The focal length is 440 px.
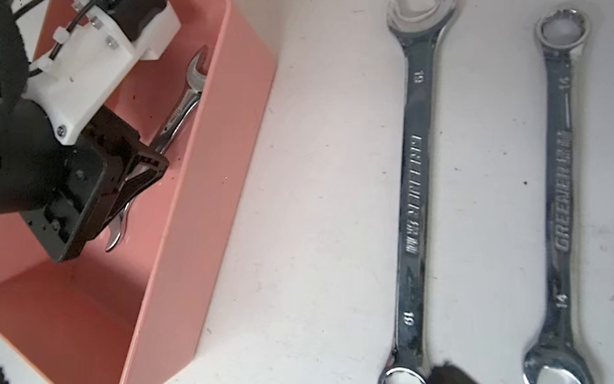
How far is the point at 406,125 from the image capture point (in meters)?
0.272

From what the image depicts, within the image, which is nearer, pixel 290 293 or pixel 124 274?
pixel 290 293

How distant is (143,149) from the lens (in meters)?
0.258

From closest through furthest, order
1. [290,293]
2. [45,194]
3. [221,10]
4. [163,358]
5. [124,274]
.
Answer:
[45,194] < [221,10] < [163,358] < [290,293] < [124,274]

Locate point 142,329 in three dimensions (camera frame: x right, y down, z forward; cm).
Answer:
(-8.9, 7.0, 23.4)

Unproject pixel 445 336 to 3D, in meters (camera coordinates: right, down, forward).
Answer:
(0.068, 0.069, 0.266)

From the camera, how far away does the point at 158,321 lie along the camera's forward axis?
248 millimetres

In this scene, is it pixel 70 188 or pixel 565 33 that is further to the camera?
pixel 565 33

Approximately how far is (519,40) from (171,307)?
0.236 m

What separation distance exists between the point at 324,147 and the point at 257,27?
0.097m

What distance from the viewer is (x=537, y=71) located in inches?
10.22

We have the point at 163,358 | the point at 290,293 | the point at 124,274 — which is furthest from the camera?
the point at 124,274

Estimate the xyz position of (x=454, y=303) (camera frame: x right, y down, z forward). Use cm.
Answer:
(7.2, 5.3, 26.5)

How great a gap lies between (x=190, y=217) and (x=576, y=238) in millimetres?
190

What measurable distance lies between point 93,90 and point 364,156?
0.163 metres

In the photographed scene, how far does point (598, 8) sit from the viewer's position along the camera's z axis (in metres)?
0.253

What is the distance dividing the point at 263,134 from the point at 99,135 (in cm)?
11.5

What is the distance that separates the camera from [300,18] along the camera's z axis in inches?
11.82

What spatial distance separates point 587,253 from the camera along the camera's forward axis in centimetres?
25.0

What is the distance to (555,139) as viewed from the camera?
25.2 centimetres

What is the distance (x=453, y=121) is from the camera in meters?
0.270

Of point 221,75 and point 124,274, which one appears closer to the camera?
point 221,75

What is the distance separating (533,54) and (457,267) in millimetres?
112
